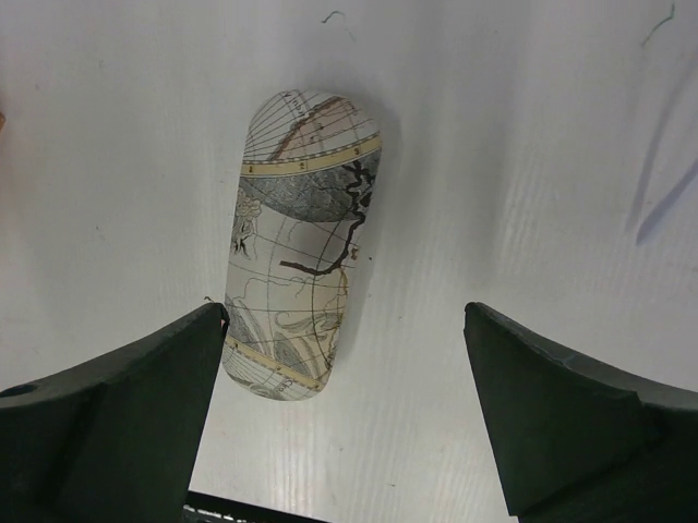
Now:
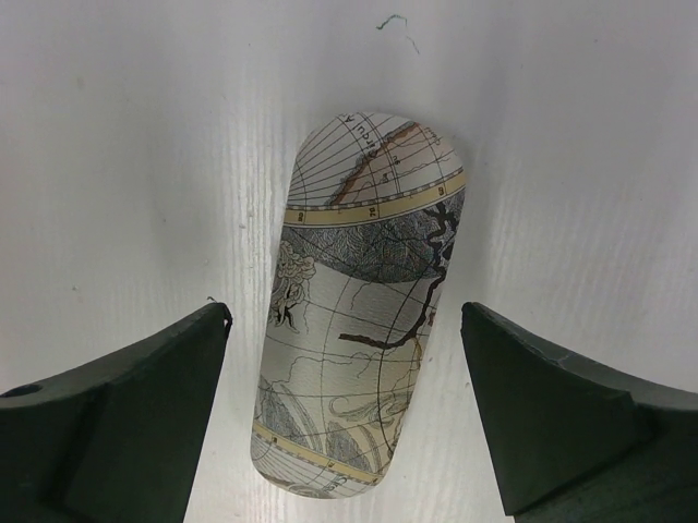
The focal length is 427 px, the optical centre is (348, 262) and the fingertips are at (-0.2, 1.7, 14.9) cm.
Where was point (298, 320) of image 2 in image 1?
[249, 249]
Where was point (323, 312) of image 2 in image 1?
[267, 243]
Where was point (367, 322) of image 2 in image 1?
[301, 253]
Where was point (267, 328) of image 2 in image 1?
[229, 255]
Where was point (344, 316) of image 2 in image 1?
[283, 247]
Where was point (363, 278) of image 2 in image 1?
[296, 217]
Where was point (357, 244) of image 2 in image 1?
[291, 191]
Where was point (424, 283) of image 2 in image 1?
[345, 224]
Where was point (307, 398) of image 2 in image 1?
[258, 311]
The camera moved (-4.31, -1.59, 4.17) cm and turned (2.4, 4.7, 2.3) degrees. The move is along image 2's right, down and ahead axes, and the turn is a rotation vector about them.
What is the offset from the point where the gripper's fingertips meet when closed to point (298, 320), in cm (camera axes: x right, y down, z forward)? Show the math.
In image 1: (249, 249)
Lens distortion: small
With the camera's turn undone = (249, 249) rotated by (-2.4, -4.7, -2.3) degrees = (211, 272)
Shift in x = 211 - 298 = -87 px
Pixels from centre = 211 - 348 = -137 px
Depth = (focal length · move right - pixels from centre · move ahead) / shift = (427 · (-4.31) - (-137) · 4.17) / (-87) = (-1840.37 - (-571.29)) / (-87) = -1269.08 / (-87) = 14.6 cm
Right of the camera = (x - centre x) · depth / focal length = (298 - 348) · 14.6 / 427 = -1.7 cm
Down from the camera = (y - centre y) · depth / focal length = (320 - 262) · 14.6 / 427 = 2.0 cm
Offset = (right, down, depth) - fingertips = (-1.7, 2.0, 14.6) - (-0.2, 1.7, 14.9) = (-1.5, 0.3, -0.3) cm
Would the fingertips close on that exact spot? yes
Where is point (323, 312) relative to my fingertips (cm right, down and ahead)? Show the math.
In image 1: (267, 243)
Lens distortion: small
With the camera's turn undone = (267, 243) rotated by (-2.4, -4.7, -2.3) degrees = (230, 265)
Shift in x = 230 - 323 = -93 px
Pixels from centre = 230 - 348 = -118 px
Depth = (focal length · move right - pixels from centre · move ahead) / shift = (427 · (-4.31) - (-118) · 4.17) / (-93) = (-1840.37 - (-492.06)) / (-93) = -1348.31 / (-93) = 14.5 cm
Right of the camera = (x - centre x) · depth / focal length = (323 - 348) · 14.5 / 427 = -0.8 cm
Down from the camera = (y - centre y) · depth / focal length = (312 - 262) · 14.5 / 427 = 1.7 cm
Offset = (right, down, depth) - fingertips = (-0.8, 1.7, 14.5) - (-0.2, 1.7, 14.9) = (-0.6, 0.0, -0.4) cm
Would the fingertips close on that exact spot? yes
